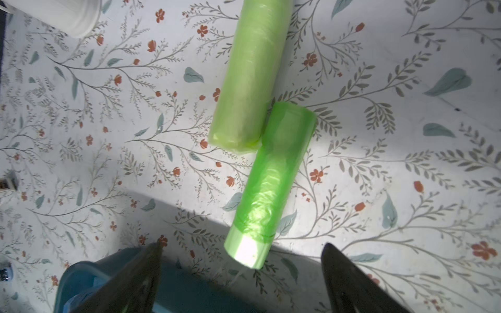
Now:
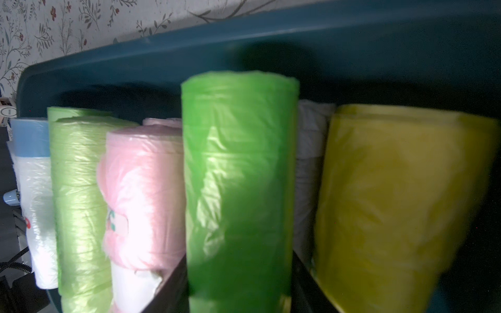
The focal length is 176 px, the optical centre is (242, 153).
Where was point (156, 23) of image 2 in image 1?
[196, 213]
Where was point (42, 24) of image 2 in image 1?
[72, 139]
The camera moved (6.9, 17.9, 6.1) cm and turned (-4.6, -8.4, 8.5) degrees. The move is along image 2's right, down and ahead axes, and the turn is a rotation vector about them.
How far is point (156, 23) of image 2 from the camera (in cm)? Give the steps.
In image 1: (196, 213)
Lens distortion: small, but non-square pixels can throw off triangulation
Estimated depth ≈ 17.4 cm
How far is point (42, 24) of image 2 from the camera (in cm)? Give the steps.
In image 1: (72, 139)
Lens distortion: small, but non-square pixels can throw off triangulation
Estimated depth ≈ 27.3 cm
